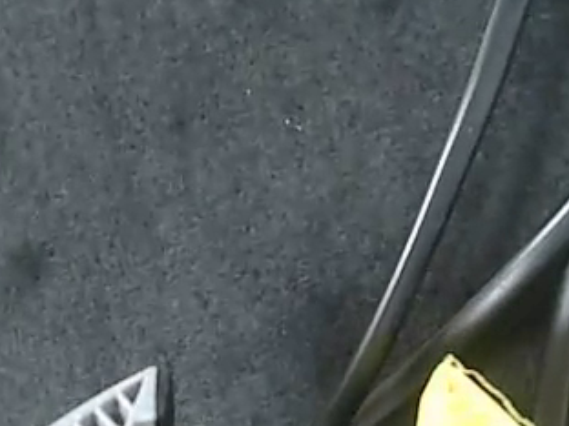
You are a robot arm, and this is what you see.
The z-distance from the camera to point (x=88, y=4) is 17 cm.
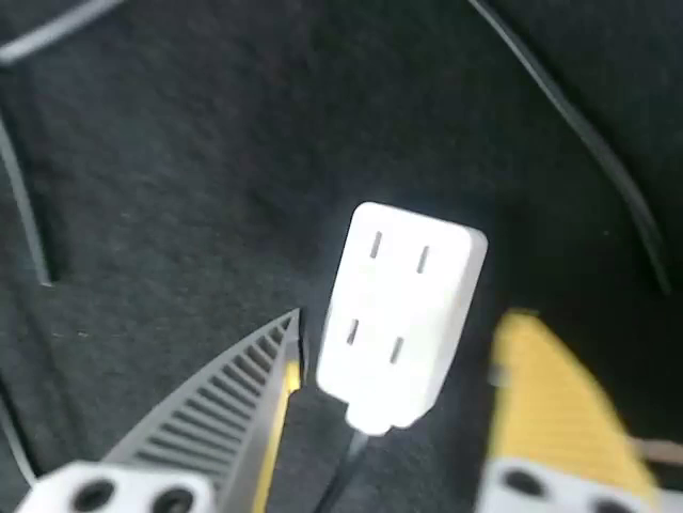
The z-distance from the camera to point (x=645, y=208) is 12 cm.
